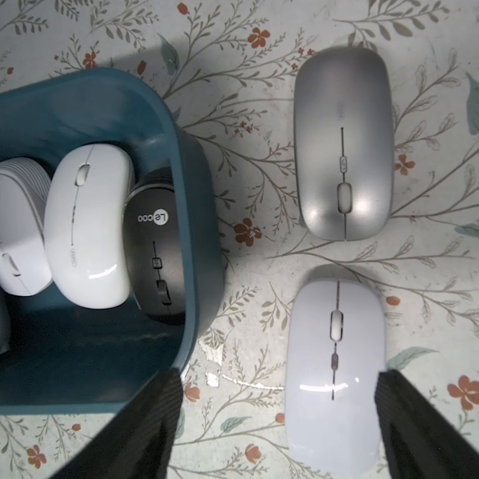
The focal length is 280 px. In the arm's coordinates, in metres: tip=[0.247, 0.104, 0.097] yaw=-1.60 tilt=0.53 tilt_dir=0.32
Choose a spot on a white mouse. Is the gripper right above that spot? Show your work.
White mouse: at (332, 368)
Going straight down, the gripper lands at: (306, 319)
Error right in the picture ≈ 0.016 m
Error up in the picture ≈ -0.024 m
Picture right, in the arm's axes = (cos(yaw), sin(yaw)) = (cos(-1.60), sin(-1.60)) = (-0.029, -1.000)
Picture up, in the arm's axes = (-sin(yaw), cos(yaw)) = (1.000, -0.029)
Move = error right × picture right + error up × picture up = 0.016 × (-0.029, -1.000) + (-0.024) × (1.000, -0.029) = (-0.024, -0.015) m
Target = tip + move = (0.247, 0.104) + (-0.024, -0.015) = (0.223, 0.089) m
Distance to move = √((-0.024)² + (-0.015)²) = 0.028 m
Lined up (within 0.02 m)? 0.028 ≥ 0.02, so no
